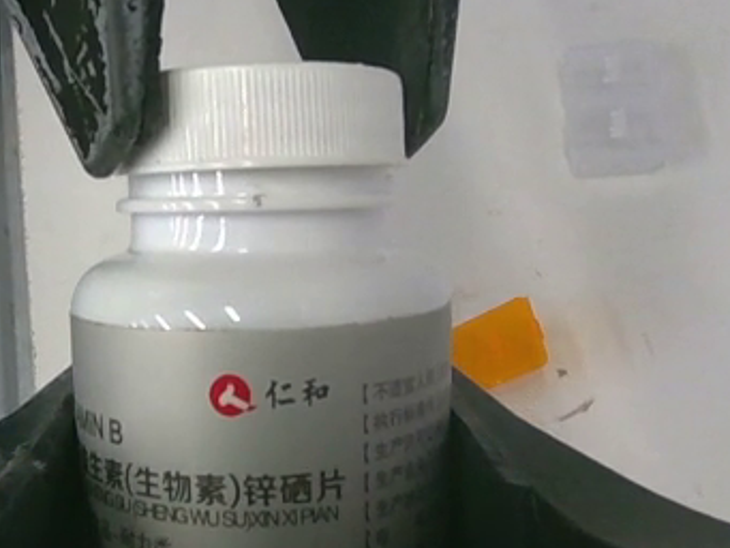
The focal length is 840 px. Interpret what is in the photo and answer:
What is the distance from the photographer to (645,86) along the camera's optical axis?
14.67 inches

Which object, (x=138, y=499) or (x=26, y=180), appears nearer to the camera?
(x=138, y=499)

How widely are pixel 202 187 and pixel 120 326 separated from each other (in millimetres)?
19

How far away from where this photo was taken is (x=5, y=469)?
0.086 metres

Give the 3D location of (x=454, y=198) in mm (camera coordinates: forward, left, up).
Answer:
(388, -40, 35)

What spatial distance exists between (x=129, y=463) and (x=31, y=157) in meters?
0.382

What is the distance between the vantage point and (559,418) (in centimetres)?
34.4

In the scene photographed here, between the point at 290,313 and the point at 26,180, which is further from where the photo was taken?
the point at 26,180

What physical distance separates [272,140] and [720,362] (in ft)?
0.973

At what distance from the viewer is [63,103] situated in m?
0.097

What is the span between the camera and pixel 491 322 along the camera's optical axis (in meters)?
0.327

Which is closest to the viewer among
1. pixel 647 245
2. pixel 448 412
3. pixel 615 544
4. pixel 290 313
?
pixel 615 544

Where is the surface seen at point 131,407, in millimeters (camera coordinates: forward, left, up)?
(94, 27, -15)

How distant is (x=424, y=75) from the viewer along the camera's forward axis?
11.7cm

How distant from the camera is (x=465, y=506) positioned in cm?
10.9

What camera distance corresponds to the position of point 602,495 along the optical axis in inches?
3.40

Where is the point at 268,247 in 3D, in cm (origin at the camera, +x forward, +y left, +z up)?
(9.6, 1.1, 0.3)

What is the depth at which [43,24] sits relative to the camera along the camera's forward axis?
0.098 metres

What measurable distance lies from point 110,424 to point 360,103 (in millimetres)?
48

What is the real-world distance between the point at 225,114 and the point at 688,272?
0.306m

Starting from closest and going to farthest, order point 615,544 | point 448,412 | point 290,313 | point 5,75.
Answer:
1. point 615,544
2. point 290,313
3. point 448,412
4. point 5,75

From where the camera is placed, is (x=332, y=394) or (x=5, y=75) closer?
(x=332, y=394)

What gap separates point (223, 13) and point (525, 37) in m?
0.162
